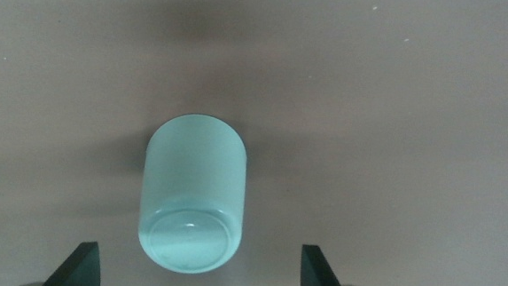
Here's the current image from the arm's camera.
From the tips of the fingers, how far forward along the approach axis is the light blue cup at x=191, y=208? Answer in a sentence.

Ignoring sideways offset, the light blue cup at x=191, y=208 is ahead of the fingertips along the gripper's axis by 0.017 m.

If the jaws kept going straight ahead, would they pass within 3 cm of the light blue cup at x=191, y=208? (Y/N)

Y.

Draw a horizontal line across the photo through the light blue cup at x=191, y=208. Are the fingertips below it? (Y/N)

Y.

